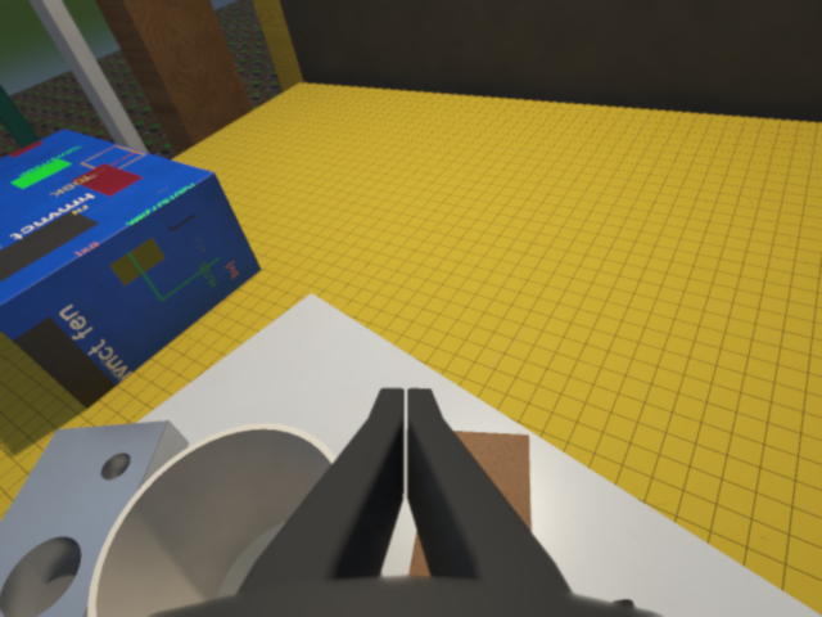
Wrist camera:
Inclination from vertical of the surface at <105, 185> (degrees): 90
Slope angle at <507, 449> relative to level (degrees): 9
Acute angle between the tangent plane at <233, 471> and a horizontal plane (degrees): 88
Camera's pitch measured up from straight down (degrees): 47
